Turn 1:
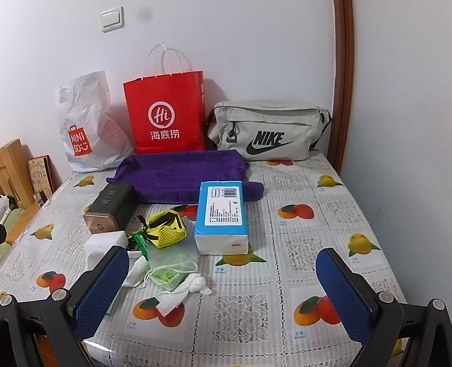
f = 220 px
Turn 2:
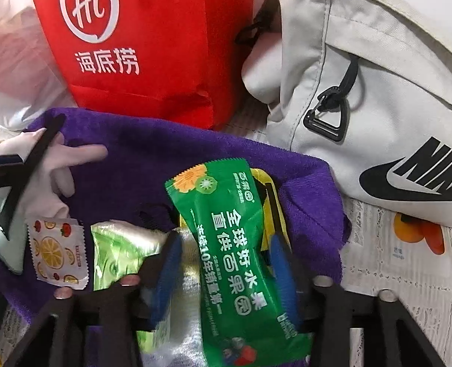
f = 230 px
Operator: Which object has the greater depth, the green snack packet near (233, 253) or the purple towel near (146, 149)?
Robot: Looks like the purple towel.
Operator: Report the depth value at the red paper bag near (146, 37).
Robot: I'd say 5.8 in.
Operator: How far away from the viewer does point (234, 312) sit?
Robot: It's about 3.8 in away.
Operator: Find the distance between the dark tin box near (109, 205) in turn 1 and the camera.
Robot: I'd estimate 16.2 in.
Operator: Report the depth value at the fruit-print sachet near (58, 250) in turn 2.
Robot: The fruit-print sachet near (58, 250) in turn 2 sits about 5.8 in away.
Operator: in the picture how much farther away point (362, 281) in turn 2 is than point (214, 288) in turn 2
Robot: 2.0 in more distance.
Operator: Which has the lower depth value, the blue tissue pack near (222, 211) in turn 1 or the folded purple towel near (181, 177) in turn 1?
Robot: The blue tissue pack, I think.
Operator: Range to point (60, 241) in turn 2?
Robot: Its depth is about 5.8 in.
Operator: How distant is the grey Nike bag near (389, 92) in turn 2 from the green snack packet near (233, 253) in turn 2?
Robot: That's roughly 5.6 in.
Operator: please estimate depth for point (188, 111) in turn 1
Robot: It's about 24.4 in away.
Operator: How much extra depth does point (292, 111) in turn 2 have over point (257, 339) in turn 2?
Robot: Point (292, 111) in turn 2 sits 3.2 in further back.
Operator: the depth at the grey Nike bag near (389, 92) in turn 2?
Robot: The grey Nike bag near (389, 92) in turn 2 sits about 4.5 in away.
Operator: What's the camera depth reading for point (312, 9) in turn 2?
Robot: It's 4.5 in away.
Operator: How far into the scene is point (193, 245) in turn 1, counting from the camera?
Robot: 15.0 in or so.
